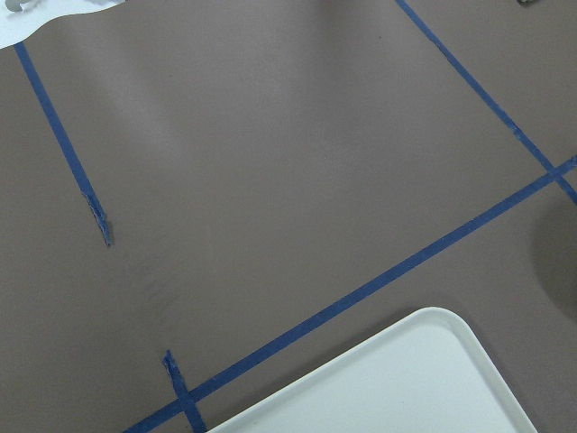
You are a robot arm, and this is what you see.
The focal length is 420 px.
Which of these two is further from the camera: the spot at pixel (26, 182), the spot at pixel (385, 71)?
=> The spot at pixel (385, 71)
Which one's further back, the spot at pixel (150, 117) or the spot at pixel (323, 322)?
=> The spot at pixel (150, 117)
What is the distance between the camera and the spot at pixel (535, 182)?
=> 41.1 centimeters
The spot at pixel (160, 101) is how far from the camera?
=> 42.2 centimeters
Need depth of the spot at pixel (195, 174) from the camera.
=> 39.5 centimeters
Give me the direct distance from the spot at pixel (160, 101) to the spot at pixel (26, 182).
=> 14.6 centimeters
